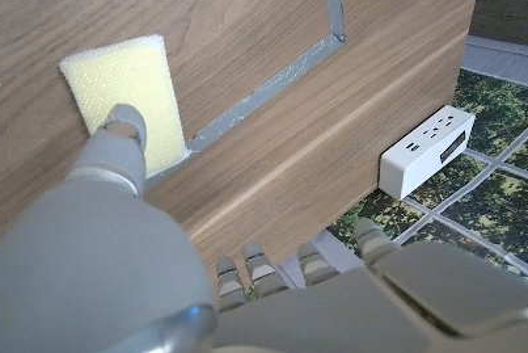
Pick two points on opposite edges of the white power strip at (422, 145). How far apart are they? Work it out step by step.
Physical size ≈ 7.7 cm
Opposite edges: (411, 131), (441, 168)
Apparent size = √((441 − 411)² + (168 − 131)²) = 48 px
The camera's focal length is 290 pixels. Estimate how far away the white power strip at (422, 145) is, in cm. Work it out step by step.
Depth = focal length × physical size ÷ apparent size = 290 × 7.7 ÷ 48 = 46.5 cm
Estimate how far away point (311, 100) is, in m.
0.338
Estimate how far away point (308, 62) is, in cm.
30.9
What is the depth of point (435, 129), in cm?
45.0
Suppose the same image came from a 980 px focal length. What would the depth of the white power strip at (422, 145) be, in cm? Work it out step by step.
Depth = focal length × physical size ÷ apparent size = 980 × 7.7 ÷ 48 = 157.2 cm
